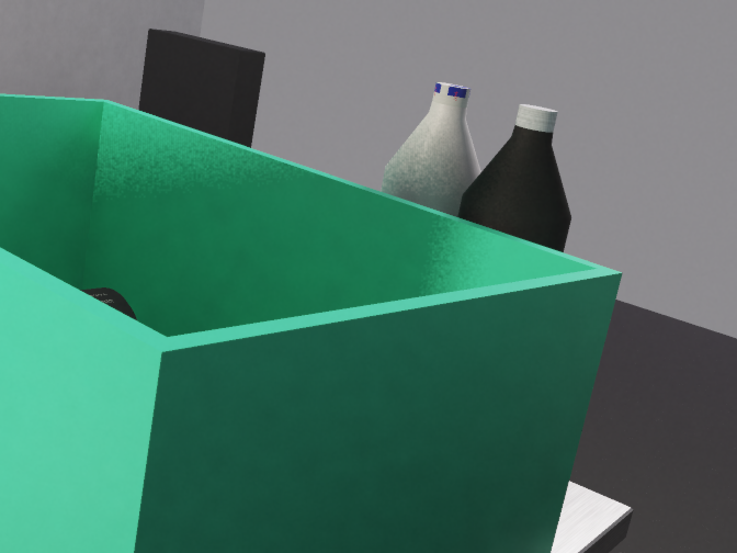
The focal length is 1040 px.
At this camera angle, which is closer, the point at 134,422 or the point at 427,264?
the point at 134,422

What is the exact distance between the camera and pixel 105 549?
44.9cm

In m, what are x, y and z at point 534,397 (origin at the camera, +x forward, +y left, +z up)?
(0.674, -0.108, -0.079)

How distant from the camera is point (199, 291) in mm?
986

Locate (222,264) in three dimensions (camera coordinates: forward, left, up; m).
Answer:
(0.962, 0.136, 0.011)

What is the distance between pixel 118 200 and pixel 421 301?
1.908 feet

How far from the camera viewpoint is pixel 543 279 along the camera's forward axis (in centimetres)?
65.5

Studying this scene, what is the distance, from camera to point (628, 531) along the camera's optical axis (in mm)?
2819

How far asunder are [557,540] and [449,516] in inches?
7.69

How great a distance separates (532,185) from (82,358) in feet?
1.428

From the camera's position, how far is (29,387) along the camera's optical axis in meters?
0.478

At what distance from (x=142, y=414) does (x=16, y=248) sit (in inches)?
26.24

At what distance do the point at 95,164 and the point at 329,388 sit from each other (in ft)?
2.133

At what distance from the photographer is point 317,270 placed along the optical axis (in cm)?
88.5

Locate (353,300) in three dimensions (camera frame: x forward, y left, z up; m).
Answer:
(0.861, 0.012, -0.020)

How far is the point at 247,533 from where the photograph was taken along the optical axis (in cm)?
49.0

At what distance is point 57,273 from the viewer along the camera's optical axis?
3.541ft

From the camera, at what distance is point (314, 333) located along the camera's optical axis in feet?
1.582

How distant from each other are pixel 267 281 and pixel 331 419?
1.390ft
